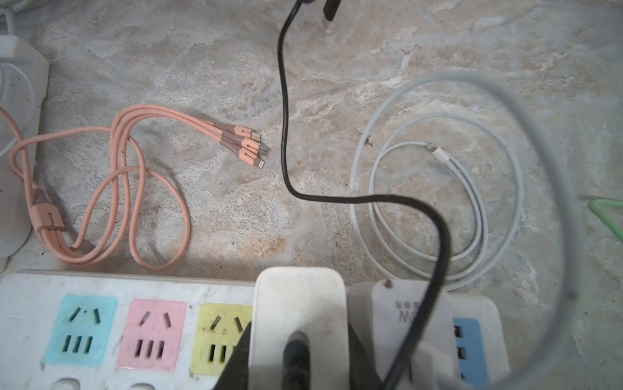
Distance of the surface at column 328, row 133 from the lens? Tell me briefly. I'd say 197 mm.
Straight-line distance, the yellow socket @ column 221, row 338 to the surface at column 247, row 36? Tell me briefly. The distance is about 266 mm.
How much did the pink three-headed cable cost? Can't tell from the photo.
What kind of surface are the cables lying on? They are lying on a beige and grey surface with a marbled, stone-like pattern.
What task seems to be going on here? It looks like charging cables and chargers are being handled or plugged in at a power strip.
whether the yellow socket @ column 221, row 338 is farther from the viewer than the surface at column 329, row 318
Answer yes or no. yes
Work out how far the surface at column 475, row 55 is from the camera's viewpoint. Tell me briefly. Depth: 220 mm.
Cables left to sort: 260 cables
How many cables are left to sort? There are 260 cables left to sort.
